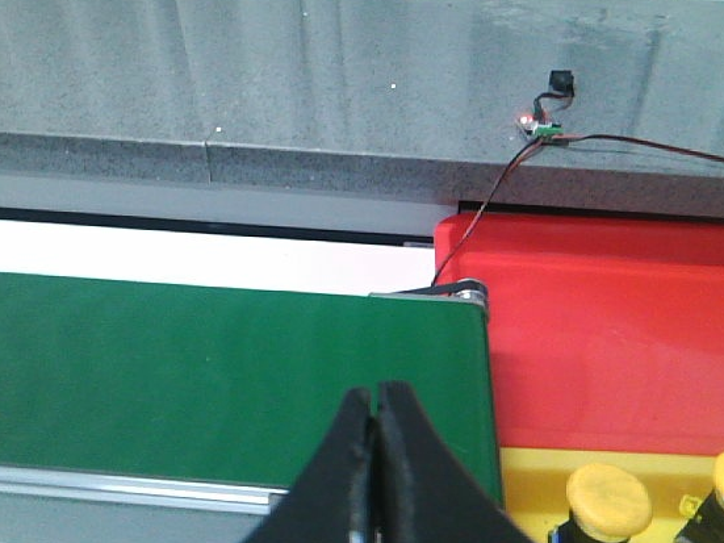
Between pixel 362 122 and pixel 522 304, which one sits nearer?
pixel 522 304

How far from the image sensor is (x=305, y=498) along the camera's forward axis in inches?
3.08

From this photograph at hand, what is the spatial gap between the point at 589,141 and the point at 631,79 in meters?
0.19

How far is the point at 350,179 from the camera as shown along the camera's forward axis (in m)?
0.55

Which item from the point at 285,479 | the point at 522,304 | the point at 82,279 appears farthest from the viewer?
the point at 522,304

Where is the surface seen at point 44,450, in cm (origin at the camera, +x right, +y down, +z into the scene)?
(-15.7, 8.8, 32.6)

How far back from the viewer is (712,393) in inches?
17.87

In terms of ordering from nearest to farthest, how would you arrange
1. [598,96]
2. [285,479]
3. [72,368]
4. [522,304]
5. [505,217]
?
1. [285,479]
2. [72,368]
3. [522,304]
4. [505,217]
5. [598,96]

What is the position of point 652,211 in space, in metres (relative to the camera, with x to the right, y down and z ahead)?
(0.243, -0.051, 0.541)

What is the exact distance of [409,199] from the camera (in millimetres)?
566

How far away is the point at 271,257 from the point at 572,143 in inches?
11.09

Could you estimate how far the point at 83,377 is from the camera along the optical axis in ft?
1.20

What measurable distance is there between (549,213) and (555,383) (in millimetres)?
176

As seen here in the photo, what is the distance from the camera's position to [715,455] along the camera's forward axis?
1.248 ft

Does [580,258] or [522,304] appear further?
[580,258]

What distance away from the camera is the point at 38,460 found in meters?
0.32

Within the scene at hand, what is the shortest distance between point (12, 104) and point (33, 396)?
369 mm

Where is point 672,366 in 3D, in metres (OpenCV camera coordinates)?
(0.227, 0.069, 0.475)

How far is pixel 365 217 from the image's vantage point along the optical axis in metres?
0.59

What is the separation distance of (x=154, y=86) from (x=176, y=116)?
0.08m

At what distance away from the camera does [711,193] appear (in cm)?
52.5

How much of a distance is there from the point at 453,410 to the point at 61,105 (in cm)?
47.6

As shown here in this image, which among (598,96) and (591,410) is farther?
(598,96)
